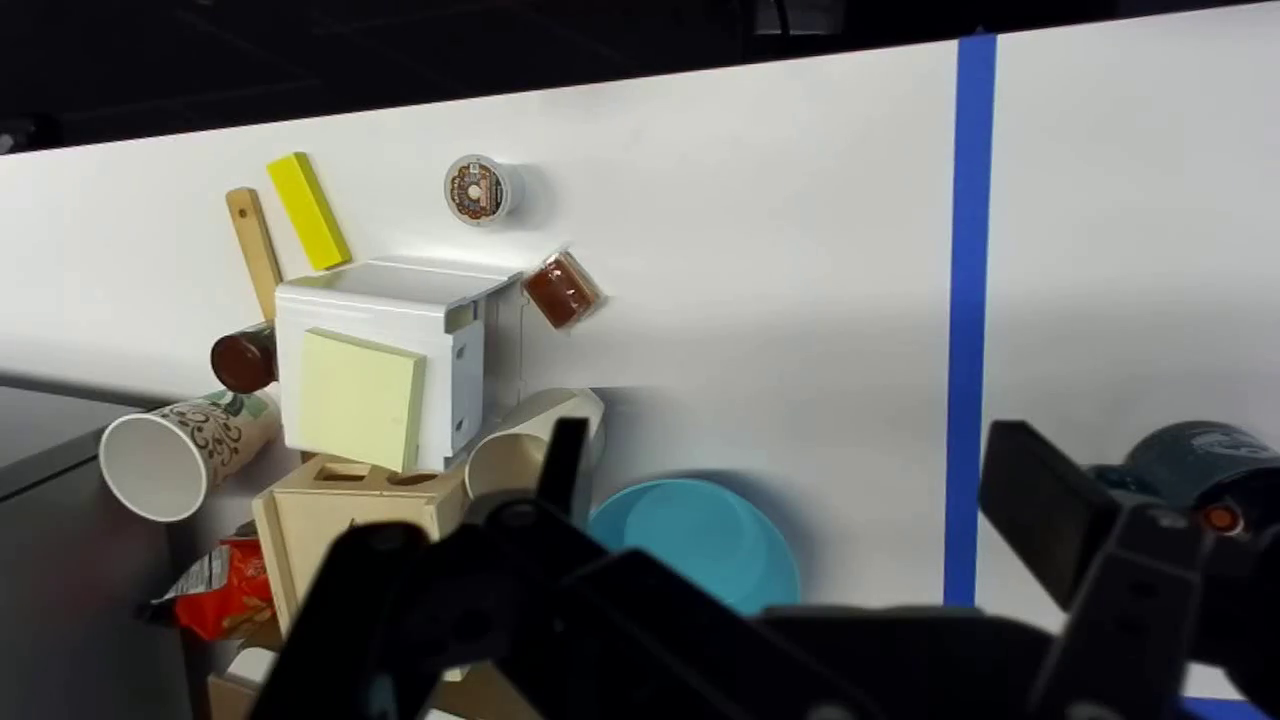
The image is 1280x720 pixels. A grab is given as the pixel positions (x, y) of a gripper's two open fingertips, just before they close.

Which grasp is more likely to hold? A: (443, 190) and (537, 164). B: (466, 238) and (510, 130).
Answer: A

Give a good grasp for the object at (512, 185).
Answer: [[483, 145], [499, 229]]

